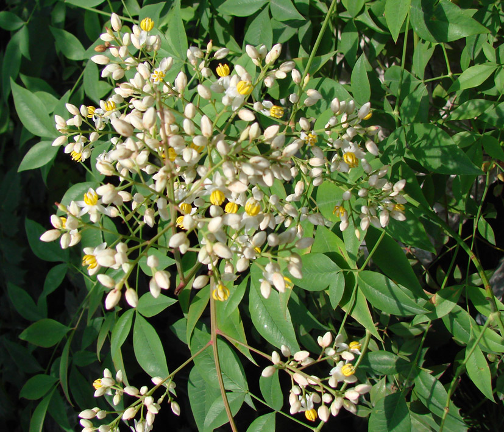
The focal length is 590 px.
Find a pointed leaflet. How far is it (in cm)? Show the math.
Position in the image: (32, 112)
Endpoints: (10, 79), (50, 137)
Size in the image = sqrt((50 - 10)^2 + (137 - 79)^2) = 70 px
True size ≈ 4.6 cm
Depth = focal length * true size / size in the image = 590 * 4.6 / 70 = 38.8 cm
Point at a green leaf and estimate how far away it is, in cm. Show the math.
Position in the image: (270, 315)
Endpoints: (252, 269), (292, 351)
Size in the image = sqrt((292 - 252)^2 + (351 - 269)^2) = 91 px
True size ≈ 4.8 cm
Depth = focal length * true size / size in the image = 590 * 4.8 / 91 = 31.1 cm
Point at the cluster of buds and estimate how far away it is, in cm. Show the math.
Position in the image: (214, 165)
Endpoints: (53, 143), (401, 182)
Size in the image = sqrt((401 - 53)^2 + (182 - 143)^2) = 350 px
True size ≈ 16.9 cm
Depth = focal length * true size / size in the image = 590 * 16.9 / 350 = 28.5 cm
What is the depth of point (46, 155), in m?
0.38
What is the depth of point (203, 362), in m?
0.33
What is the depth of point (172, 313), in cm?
47.8
